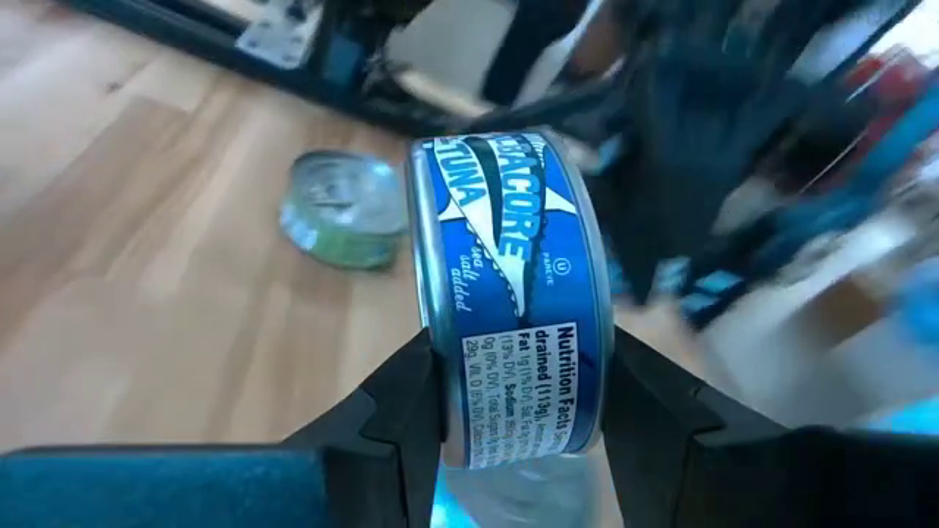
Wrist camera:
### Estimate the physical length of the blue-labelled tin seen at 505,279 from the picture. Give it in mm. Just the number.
71

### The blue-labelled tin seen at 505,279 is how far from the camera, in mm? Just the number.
87

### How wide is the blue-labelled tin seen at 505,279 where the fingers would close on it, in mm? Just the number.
36

